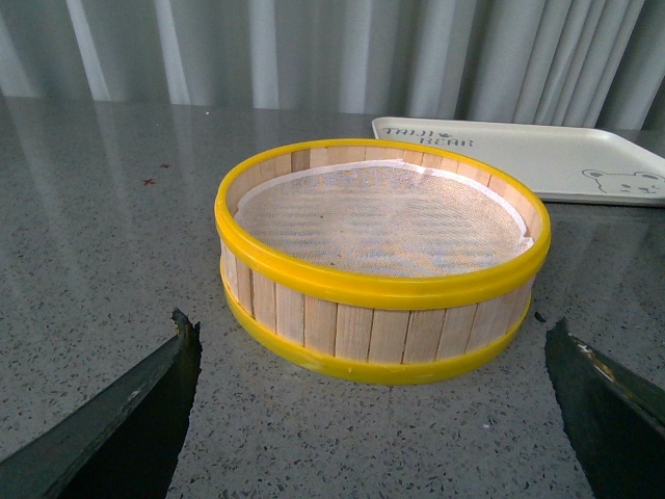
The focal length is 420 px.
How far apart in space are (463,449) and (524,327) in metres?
0.108

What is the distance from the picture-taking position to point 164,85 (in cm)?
71.2

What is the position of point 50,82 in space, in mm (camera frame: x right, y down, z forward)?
(-488, -300, 712)

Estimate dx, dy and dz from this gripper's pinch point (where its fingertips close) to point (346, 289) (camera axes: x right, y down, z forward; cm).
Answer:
(-0.2, -0.6, 9.0)

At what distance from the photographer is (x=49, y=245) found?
0.325m

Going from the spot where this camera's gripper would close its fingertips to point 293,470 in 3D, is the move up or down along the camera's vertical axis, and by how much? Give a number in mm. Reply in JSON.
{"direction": "down", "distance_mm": 71}

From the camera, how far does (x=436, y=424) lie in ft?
0.660

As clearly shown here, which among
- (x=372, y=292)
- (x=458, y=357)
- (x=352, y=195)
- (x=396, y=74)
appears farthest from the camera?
(x=396, y=74)

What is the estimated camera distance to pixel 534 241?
0.251 meters

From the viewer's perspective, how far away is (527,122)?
2.345 ft

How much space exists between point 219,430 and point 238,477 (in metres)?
0.026

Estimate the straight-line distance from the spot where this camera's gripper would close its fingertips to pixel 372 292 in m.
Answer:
0.090

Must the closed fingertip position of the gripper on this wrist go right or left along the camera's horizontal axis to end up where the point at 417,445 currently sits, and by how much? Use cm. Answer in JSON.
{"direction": "right", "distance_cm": 3.1}

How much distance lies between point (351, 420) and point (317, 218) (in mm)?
163

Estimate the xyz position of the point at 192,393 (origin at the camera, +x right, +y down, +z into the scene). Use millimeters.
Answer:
(-32, 32, 95)

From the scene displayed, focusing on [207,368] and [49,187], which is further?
[49,187]

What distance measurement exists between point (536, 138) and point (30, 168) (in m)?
0.695

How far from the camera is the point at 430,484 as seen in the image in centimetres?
17.5

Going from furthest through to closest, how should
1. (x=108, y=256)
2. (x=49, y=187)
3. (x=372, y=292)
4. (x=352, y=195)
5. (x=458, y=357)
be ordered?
1. (x=49, y=187)
2. (x=352, y=195)
3. (x=108, y=256)
4. (x=458, y=357)
5. (x=372, y=292)

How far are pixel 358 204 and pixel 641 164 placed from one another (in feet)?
1.531

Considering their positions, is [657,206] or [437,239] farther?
[657,206]

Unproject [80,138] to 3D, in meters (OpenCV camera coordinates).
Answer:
(-0.343, -0.159, 0.560)

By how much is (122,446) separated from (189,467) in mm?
127

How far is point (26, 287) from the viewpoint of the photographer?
279 mm

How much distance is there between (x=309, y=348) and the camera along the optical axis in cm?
22.0

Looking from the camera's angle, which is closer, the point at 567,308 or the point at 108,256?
the point at 567,308

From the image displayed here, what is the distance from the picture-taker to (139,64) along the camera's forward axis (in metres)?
0.694
